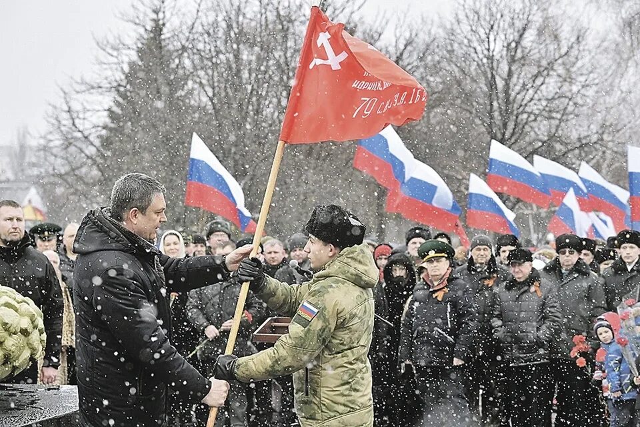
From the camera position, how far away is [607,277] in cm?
941

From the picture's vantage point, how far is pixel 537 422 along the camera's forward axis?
8.79 meters

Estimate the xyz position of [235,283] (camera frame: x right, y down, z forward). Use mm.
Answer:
(-938, 783, 9008)

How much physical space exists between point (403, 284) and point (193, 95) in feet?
44.6

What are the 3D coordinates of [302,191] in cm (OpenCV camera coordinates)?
(-42, -54, 1942)

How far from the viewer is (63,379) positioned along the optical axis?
8320 millimetres

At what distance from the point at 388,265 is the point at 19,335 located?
6152mm

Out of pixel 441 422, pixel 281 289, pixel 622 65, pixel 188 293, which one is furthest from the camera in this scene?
pixel 622 65

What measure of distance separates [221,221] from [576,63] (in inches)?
666

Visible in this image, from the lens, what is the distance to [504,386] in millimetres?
9102

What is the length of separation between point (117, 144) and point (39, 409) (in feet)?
63.0

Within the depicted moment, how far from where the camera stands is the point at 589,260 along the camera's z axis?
10.4 m

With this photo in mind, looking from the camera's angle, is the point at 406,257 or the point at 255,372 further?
the point at 406,257

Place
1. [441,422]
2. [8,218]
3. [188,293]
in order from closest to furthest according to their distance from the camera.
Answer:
1. [8,218]
2. [441,422]
3. [188,293]

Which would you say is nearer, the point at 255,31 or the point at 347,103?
the point at 347,103

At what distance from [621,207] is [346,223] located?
1187 cm

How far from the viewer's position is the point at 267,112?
68.0ft

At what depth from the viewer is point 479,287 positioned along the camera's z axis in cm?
885

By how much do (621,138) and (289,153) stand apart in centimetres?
1284

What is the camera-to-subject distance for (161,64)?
2197 centimetres

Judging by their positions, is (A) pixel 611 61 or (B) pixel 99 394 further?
(A) pixel 611 61

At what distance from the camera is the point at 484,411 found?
369 inches

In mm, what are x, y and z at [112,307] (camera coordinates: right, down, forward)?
(-989, 446, 3855)
